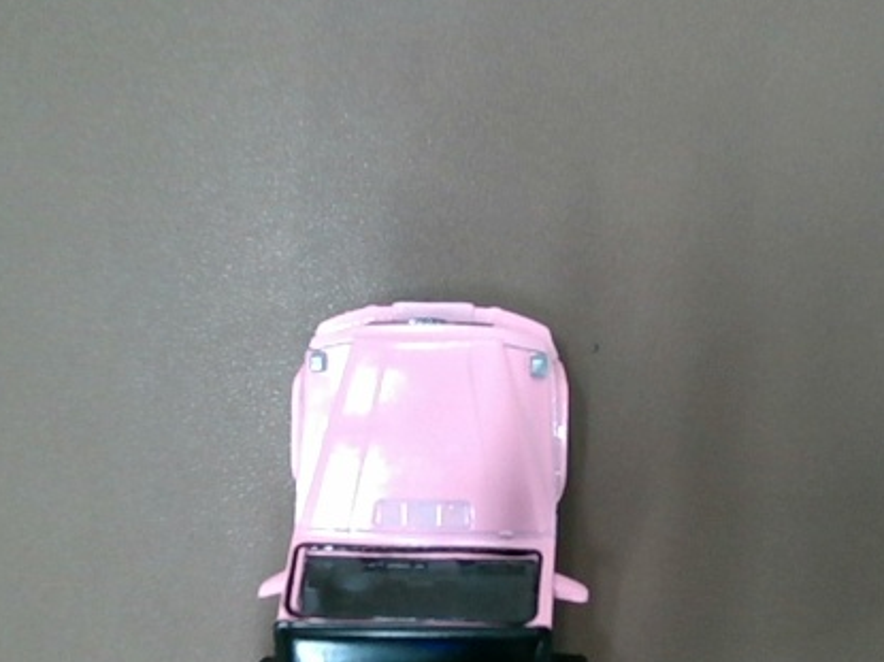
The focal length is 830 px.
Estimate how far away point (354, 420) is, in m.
0.14
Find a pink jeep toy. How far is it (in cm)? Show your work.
Location: (427, 403)
Opposite edges: (423, 621), (431, 302)
Span in the image = sqrt((431 - 423)**2 + (621 - 302)**2) = 319 px
Real span ~ 5.7 cm
Depth = focal length * real span / span in the image = 830 * 5.7 / 319 = 14.8 cm
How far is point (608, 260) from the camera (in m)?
0.17
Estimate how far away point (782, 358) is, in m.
0.17
